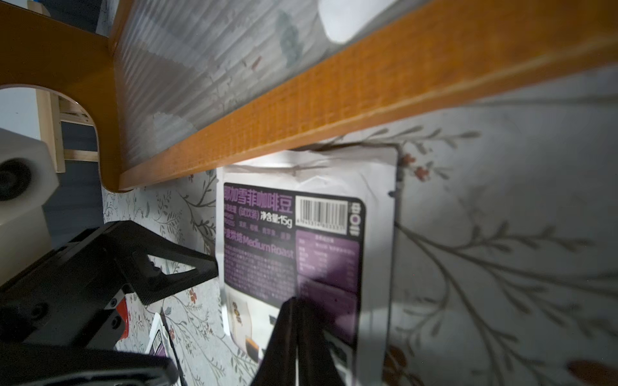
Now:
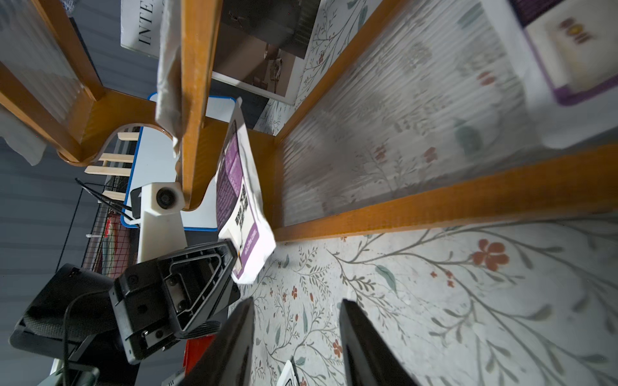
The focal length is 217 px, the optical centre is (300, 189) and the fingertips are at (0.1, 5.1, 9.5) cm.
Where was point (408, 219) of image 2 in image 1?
[217, 150]
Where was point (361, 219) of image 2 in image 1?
[184, 155]
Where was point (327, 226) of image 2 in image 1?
[160, 166]
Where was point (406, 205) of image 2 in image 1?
[217, 132]
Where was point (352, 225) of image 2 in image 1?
[177, 162]
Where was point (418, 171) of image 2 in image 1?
[245, 81]
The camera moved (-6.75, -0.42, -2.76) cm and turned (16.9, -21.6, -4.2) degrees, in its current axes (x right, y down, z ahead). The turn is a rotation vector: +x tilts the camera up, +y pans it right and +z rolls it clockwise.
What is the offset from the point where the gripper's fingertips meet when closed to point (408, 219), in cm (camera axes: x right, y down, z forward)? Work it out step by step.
In image 1: (217, 150)
Lens distortion: small
With the camera's turn undone = (217, 150) rotated by (-16.9, 21.6, 4.2) degrees = (304, 213)
Disparity in x = 304 − 408 = -104 px
Pixels from centre = 304 − 300 = 4 px
Depth = (focal length × move right − pixels from centre × move ahead) ÷ disparity = (217 × (-6.75) − 4 × (-2.76)) ÷ (-104) = (-1464.75 − (-11.04)) ÷ (-104) = -1453.71 ÷ (-104) = 14.0 cm
Right of the camera = (x − centre x) × depth ÷ focal length = (408 − 300) × 14.0 ÷ 217 = 7.0 cm
Down from the camera = (y − centre y) × depth ÷ focal length = (219 − 189) × 14.0 ÷ 217 = 1.9 cm
From the fingertips = (right, down, depth) − fingertips = (7.0, 1.9, 14.0) − (0.1, 5.1, 9.5) = (6.9, -3.2, 4.5) cm
Between the fingers? no
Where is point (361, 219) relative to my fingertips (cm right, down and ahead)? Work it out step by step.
In image 1: (184, 155)
Lens distortion: small
With the camera's turn undone = (184, 155) rotated by (-16.9, 21.6, 4.2) degrees = (276, 216)
Disparity in x = 276 − 361 = -85 px
Pixels from centre = 276 − 300 = -24 px
Depth = (focal length × move right − pixels from centre × move ahead) ÷ disparity = (217 × (-6.75) − (-24) × (-2.76)) ÷ (-85) = (-1464.75 − 66.24) ÷ (-85) = -1530.99 ÷ (-85) = 18.0 cm
Right of the camera ≈ 5.1 cm
Down from the camera ≈ 2.3 cm
From the fingertips = (right, down, depth) − fingertips = (5.1, 2.3, 18.0) − (0.1, 5.1, 9.5) = (5.0, -2.8, 8.5) cm
Between the fingers? no
